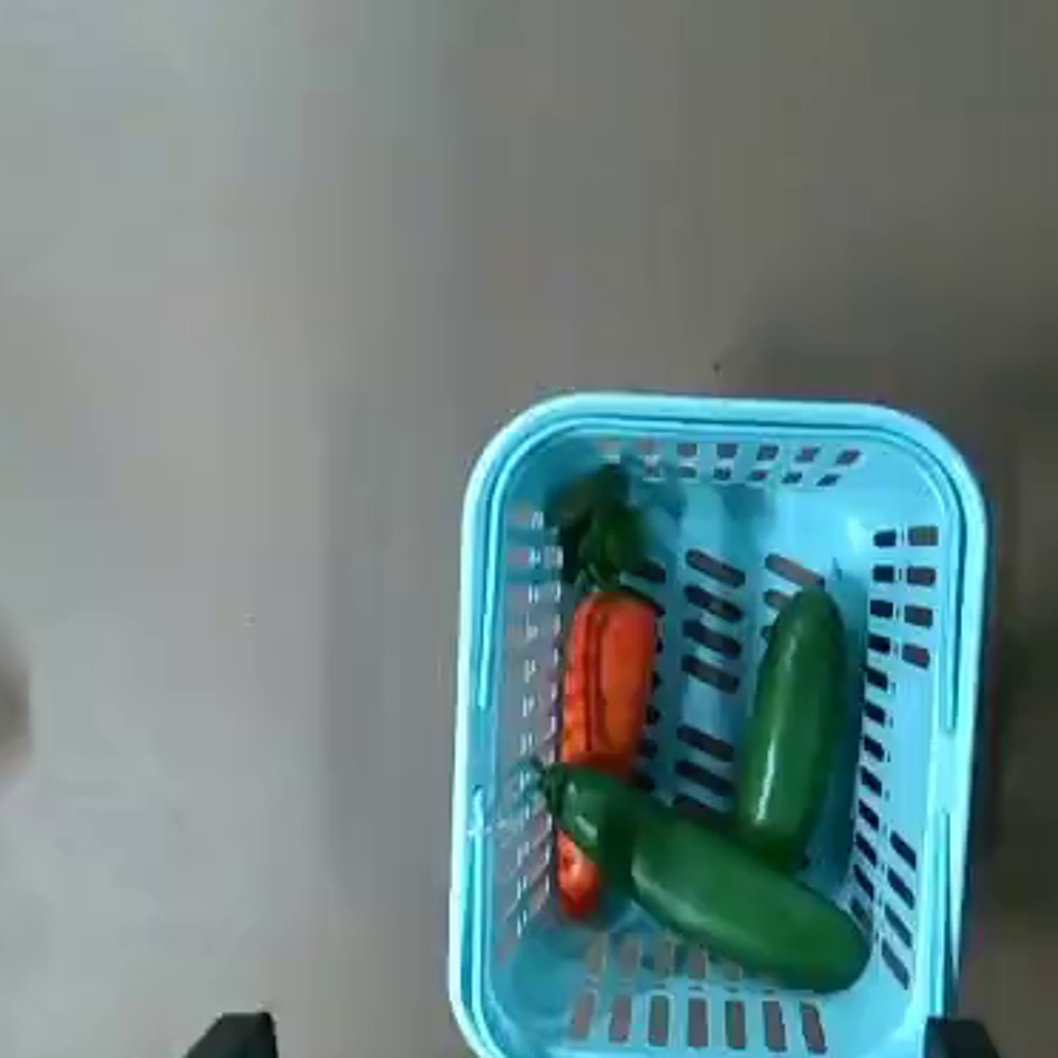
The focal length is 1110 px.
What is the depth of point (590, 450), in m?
0.46
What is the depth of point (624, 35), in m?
0.55
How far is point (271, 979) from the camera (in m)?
0.59
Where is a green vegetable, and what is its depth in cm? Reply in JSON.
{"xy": [686, 871], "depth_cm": 50.9}
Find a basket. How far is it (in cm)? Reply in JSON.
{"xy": [769, 496], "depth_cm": 56.6}
